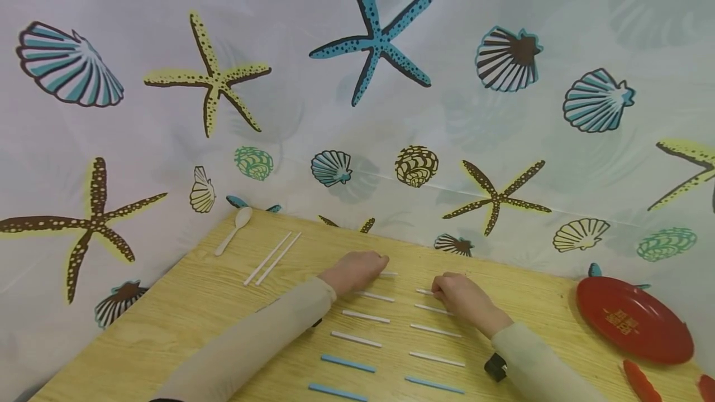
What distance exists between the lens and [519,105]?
18.70 inches

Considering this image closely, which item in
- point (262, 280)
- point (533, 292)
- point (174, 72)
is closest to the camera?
point (174, 72)

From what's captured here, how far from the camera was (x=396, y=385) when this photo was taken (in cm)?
44.0

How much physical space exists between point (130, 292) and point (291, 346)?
0.298 meters

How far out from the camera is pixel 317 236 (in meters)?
0.692

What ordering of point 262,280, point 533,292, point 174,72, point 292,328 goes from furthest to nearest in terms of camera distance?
1. point 533,292
2. point 262,280
3. point 174,72
4. point 292,328

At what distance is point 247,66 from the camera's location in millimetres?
502

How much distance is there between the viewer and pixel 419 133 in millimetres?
534

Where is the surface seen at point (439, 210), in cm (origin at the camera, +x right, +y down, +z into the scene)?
(13.1, 2.8, 63.3)

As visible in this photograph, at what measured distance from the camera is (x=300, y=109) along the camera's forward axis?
55.0cm

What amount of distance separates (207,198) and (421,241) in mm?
472

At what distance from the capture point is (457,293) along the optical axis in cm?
49.7

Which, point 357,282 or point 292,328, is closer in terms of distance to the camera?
point 292,328

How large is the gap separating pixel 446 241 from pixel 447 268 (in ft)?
0.218

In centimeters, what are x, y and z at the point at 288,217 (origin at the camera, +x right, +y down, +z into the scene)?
(-21.9, 4.9, 72.8)

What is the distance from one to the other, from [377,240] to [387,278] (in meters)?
0.124

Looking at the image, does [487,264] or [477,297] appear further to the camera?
[487,264]

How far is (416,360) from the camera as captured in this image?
48.3cm

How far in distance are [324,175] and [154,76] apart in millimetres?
327

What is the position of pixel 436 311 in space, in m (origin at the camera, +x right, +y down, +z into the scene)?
(0.110, 0.235, 0.559)

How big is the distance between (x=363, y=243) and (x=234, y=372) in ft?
1.292

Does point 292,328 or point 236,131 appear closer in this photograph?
point 292,328

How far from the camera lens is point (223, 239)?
2.110 feet
